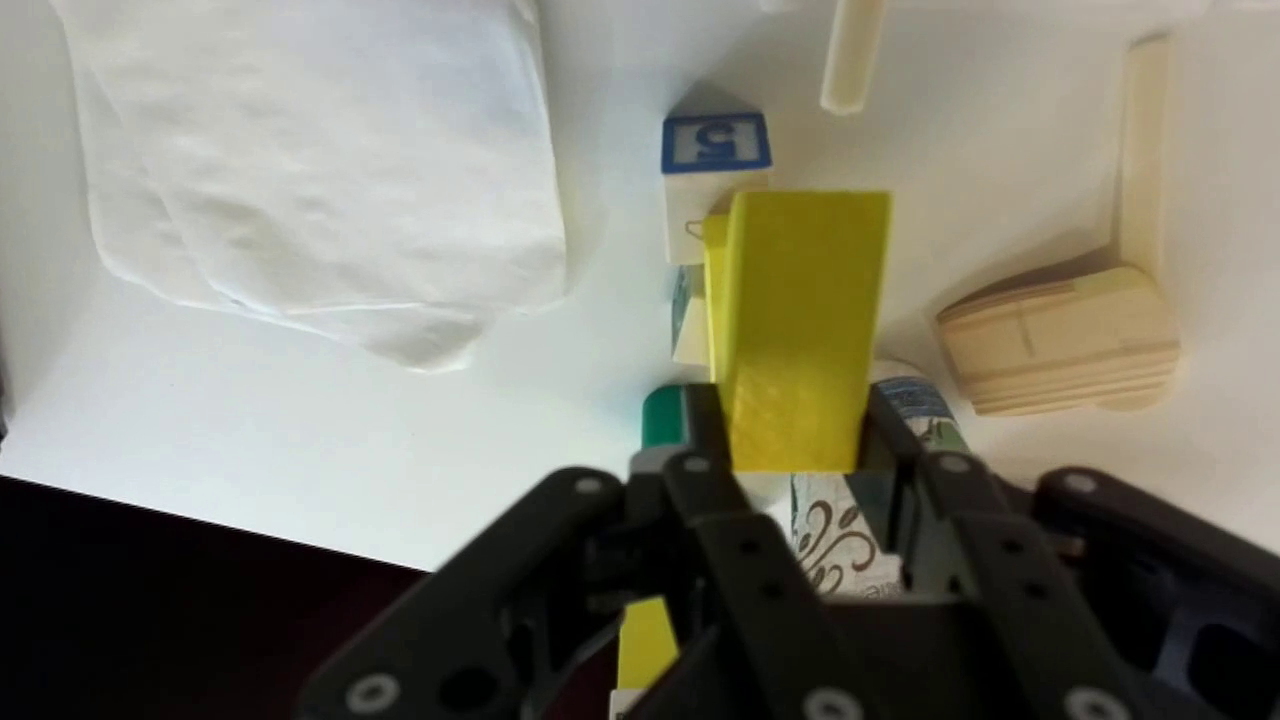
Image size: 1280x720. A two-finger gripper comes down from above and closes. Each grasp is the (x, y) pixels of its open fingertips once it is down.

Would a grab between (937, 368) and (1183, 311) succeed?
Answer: No

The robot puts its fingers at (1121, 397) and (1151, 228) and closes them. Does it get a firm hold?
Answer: No

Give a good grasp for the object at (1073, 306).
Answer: [[1067, 416], [1070, 248]]

